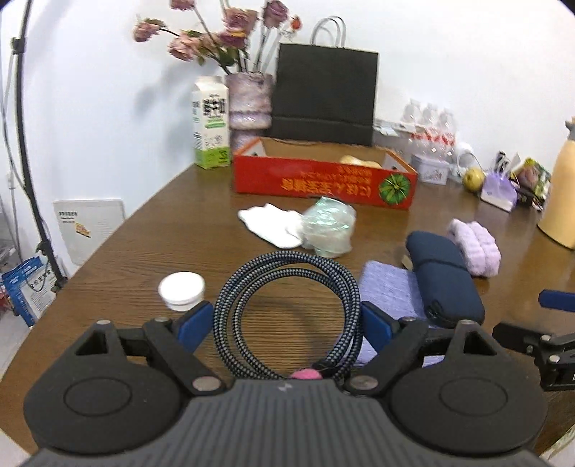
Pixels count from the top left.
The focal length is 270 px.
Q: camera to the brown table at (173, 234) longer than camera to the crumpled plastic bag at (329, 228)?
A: yep
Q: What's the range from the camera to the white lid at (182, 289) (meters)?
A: approx. 0.224 meters
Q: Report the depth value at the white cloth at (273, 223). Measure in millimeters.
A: approx. 351 millimeters
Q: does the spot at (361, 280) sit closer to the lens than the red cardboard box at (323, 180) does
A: yep
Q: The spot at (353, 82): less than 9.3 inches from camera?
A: nope
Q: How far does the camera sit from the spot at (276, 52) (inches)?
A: approx. 24.5 inches
